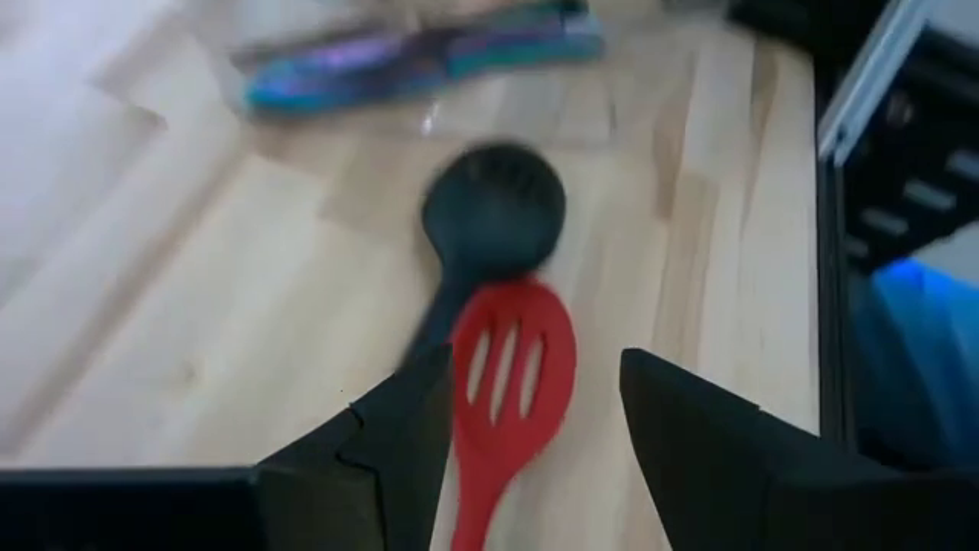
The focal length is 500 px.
how to center the jaws on the slotted spatula at (505, 375)? left or right, up or down, how much
I need it in cm. Roughly is fine.
1 left, 6 down
The black spoon at (490, 207): how do the jaws need to move on all three axes to get there? I need it in cm. Roughly is fine.
1 left, 0 up, 15 forward
Along the direction of approach, how far does the slotted spatula at (505, 375) lie ahead of the tips? I need it in cm. Roughly is fine. Number only.
10
